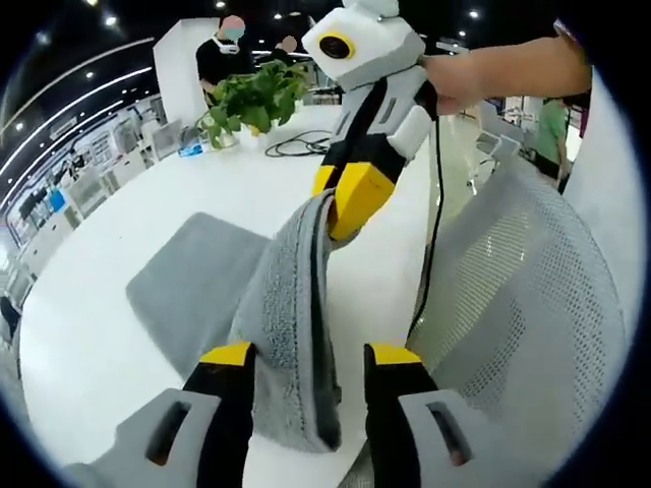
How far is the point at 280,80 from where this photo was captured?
53.6 centimetres

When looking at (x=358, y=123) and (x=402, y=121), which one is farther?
(x=358, y=123)

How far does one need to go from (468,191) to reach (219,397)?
2.576 metres

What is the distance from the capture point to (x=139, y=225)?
1.275 ft

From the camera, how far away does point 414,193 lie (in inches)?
14.88

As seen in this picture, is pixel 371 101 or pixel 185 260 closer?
pixel 371 101

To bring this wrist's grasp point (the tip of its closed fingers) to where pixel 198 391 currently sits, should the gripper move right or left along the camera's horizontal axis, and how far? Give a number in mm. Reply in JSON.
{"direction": "left", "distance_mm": 41}

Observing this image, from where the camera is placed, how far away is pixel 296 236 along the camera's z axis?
0.113 m

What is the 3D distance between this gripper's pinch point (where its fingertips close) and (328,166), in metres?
0.113

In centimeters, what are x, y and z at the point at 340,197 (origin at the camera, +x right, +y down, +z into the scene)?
(1.3, -3.0, 12.6)

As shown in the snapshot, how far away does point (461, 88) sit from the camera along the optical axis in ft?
0.394

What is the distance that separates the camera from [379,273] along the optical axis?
0.814 ft

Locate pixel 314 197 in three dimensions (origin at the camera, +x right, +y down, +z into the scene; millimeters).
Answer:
(-2, -31, 130)

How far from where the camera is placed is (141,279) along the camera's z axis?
264 mm

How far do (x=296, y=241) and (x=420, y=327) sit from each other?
6.65 inches

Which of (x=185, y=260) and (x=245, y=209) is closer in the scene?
(x=185, y=260)

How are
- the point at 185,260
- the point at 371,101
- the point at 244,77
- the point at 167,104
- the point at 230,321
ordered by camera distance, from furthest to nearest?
the point at 167,104
the point at 244,77
the point at 185,260
the point at 230,321
the point at 371,101

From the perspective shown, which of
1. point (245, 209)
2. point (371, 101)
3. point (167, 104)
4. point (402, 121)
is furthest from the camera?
point (167, 104)

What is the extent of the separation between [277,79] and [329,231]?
2.205 feet

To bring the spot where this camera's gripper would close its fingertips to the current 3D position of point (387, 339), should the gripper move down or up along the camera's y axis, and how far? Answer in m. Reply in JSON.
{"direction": "down", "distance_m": 0.037}

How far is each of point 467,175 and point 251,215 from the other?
9.295 ft

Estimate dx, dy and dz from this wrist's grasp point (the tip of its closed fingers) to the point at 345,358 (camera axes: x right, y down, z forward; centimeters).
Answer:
(2.7, 5.0, 5.5)

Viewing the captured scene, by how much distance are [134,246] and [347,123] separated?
454 millimetres

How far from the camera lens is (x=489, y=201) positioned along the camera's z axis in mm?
181

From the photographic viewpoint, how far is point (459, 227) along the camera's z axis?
0.227 meters

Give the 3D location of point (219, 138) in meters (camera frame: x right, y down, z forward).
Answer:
(-0.341, -0.375, 0.616)

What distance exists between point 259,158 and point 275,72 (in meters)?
0.311
